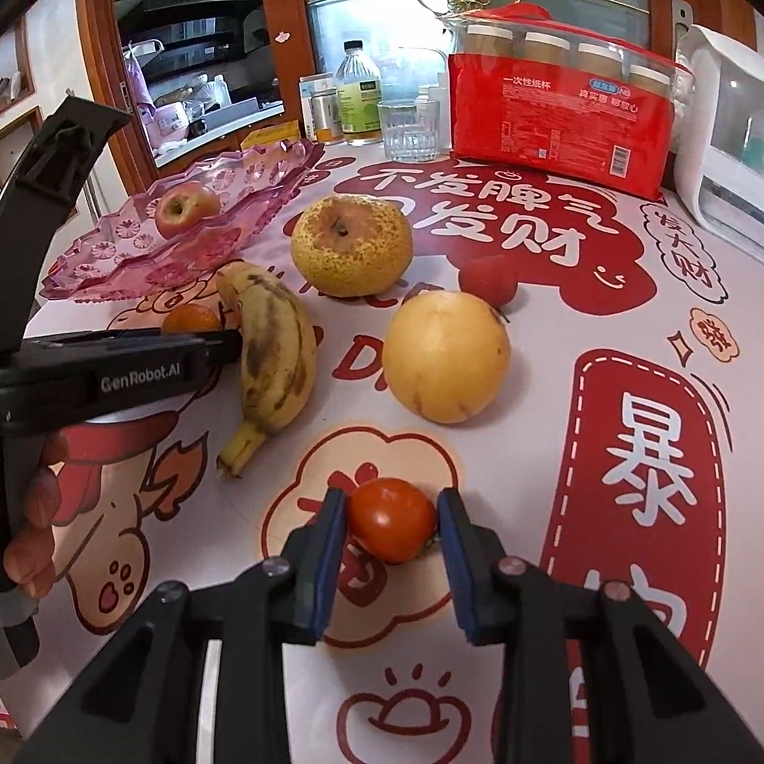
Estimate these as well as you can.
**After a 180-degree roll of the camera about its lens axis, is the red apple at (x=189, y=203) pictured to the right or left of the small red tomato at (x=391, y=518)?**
Right.

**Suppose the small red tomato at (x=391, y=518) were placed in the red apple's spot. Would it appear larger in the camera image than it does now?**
No.

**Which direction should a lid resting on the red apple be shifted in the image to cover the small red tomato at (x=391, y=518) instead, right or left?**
Right.

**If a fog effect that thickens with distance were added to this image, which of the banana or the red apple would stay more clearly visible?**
The banana.

